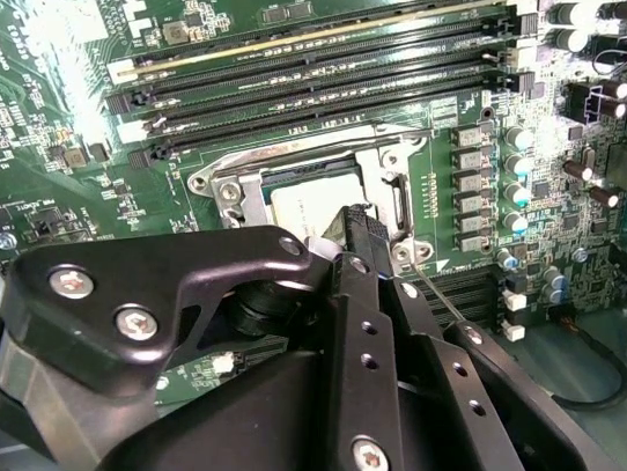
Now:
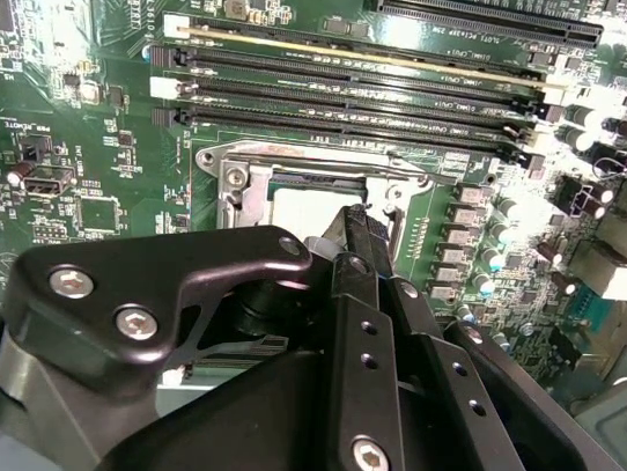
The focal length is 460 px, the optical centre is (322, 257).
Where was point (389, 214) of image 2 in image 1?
[391, 182]
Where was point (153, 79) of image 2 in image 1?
[120, 127]
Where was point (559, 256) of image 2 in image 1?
[588, 170]
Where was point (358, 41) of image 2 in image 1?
[299, 22]
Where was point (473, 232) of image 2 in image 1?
[486, 173]
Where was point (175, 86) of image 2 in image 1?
[141, 126]
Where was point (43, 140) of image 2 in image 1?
[52, 212]
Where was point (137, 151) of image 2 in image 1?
[134, 195]
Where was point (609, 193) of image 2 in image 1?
[624, 87]
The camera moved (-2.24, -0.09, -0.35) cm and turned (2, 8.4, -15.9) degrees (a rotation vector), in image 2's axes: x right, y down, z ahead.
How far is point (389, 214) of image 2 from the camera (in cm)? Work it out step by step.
Same point in image 1: (391, 182)
Lens distortion: small
With the camera's turn undone = (391, 182) rotated by (-2, -8.4, 15.9) degrees = (339, 211)
Disparity in x = 339 − 389 = -50 px
Pixels from centre = 339 − 322 = 17 px
Depth = (focal length × move right − pixels from centre × move ahead) / disparity = (460 × (-2.24) − 17 × (-0.35)) / (-50) = (-1030.4 − (-5.95)) / (-50) = -1024.45 / (-50) = 20.5 cm
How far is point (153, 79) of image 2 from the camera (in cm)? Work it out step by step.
Same point in image 1: (120, 127)
Lens distortion: small
With the camera's turn undone = (120, 127) rotated by (-2, -8.4, 15.9) degrees = (83, 72)
Disparity in x = 83 − 153 = -70 px
Pixels from centre = 83 − 322 = -239 px
Depth = (focal length × move right − pixels from centre × move ahead) / disparity = (460 × (-2.24) − (-239) × (-0.35)) / (-70) = (-1030.4 − 83.65) / (-70) = -1114.05 / (-70) = 15.9 cm
